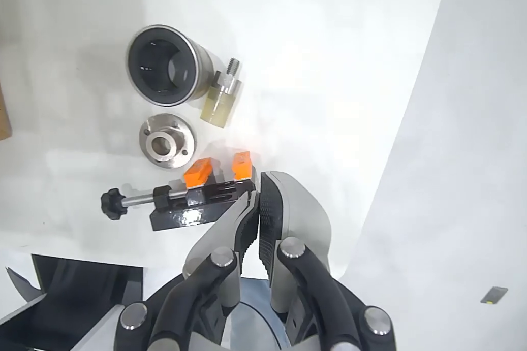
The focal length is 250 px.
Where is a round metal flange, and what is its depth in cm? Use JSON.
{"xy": [167, 140], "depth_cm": 25.2}
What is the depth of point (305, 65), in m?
0.23
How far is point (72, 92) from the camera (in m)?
0.24
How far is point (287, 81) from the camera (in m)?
0.24
